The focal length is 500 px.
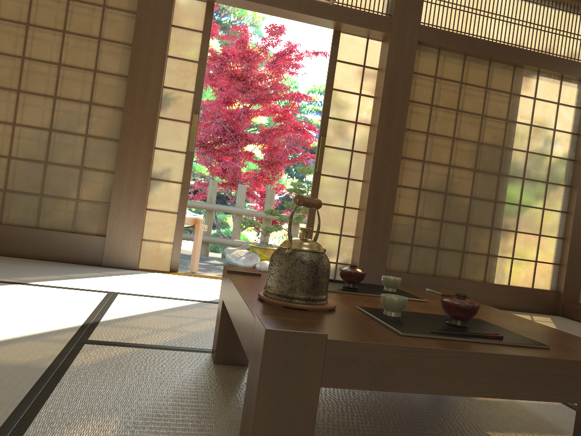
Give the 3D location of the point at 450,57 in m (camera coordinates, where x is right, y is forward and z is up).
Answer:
(1.43, 4.49, 1.43)

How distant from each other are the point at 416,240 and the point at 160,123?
7.91ft

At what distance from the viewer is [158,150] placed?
4087mm

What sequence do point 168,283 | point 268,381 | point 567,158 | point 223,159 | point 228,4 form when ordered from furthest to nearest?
point 223,159
point 567,158
point 228,4
point 168,283
point 268,381

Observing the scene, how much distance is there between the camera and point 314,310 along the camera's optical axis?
1.30m

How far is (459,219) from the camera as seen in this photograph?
15.0ft

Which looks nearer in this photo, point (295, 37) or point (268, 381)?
point (268, 381)

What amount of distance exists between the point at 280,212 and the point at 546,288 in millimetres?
3109

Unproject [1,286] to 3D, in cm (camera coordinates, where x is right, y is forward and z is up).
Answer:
(-151, 264, -36)

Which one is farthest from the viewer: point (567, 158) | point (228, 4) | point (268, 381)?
point (567, 158)

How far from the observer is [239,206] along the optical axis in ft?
22.3

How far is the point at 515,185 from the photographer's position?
4.67 m

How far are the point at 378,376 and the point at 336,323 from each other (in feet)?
0.57

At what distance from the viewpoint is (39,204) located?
381cm

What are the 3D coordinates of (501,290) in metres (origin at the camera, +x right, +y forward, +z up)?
(1.94, 4.62, -0.67)

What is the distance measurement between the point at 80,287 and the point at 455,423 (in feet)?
7.20

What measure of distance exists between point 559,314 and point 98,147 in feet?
14.2

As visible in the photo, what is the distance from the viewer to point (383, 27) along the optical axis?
13.9 ft

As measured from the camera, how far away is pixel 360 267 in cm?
427

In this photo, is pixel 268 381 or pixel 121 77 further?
pixel 121 77

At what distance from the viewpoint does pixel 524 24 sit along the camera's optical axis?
4.63 metres

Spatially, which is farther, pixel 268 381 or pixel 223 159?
pixel 223 159

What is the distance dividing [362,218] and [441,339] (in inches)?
125
